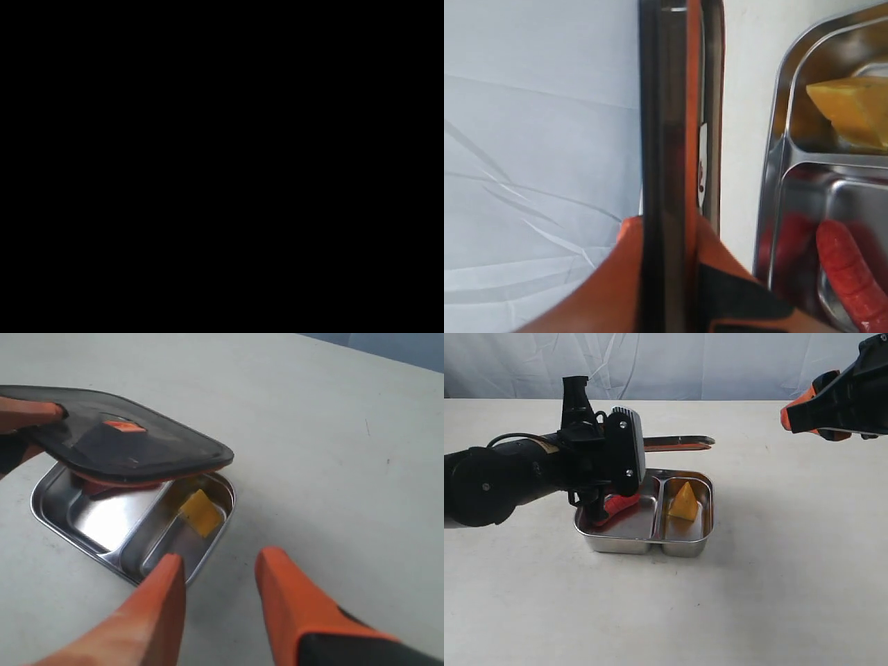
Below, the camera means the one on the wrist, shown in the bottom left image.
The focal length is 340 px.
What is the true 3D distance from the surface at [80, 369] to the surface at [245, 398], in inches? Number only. 11.3
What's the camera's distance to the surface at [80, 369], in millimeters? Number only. 582
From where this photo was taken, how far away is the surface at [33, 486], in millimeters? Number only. 478
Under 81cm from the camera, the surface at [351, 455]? Yes
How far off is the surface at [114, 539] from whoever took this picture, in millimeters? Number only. 428
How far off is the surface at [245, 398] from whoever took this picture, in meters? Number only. 0.520
